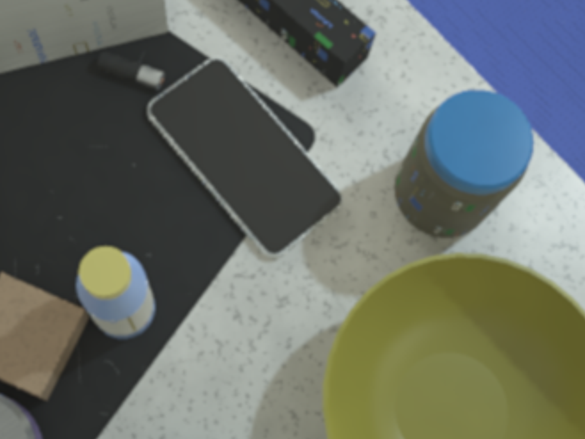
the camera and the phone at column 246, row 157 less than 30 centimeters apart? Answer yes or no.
No.
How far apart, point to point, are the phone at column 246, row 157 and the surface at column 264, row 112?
About 3.9 centimeters.
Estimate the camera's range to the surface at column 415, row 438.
About 66.9 centimeters.
